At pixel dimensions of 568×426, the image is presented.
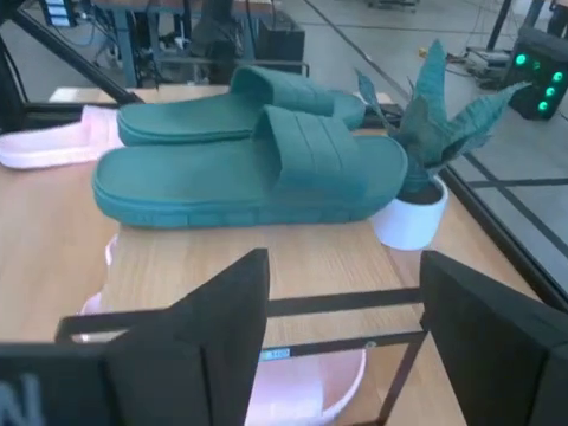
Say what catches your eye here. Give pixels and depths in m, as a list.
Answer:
- white pot (412, 213): 0.469 m

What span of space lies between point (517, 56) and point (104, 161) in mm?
3660

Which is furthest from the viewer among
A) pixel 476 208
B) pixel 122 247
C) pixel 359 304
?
pixel 476 208

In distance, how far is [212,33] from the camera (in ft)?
2.172

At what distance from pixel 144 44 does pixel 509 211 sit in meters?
2.107

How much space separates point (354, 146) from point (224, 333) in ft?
0.814

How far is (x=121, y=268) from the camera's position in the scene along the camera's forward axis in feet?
0.870

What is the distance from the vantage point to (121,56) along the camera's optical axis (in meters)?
1.861

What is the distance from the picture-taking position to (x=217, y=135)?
1.151 ft

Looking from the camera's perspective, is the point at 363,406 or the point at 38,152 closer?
the point at 363,406

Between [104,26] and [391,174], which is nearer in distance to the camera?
[391,174]

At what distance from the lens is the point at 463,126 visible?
431mm

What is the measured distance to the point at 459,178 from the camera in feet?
2.014

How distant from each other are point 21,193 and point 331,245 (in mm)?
489

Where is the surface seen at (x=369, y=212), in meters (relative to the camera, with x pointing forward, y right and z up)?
(0.297, 0.067, 0.001)

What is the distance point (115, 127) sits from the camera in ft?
2.158

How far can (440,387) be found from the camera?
354 mm

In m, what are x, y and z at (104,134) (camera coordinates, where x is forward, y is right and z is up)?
(0.651, -0.297, 0.131)
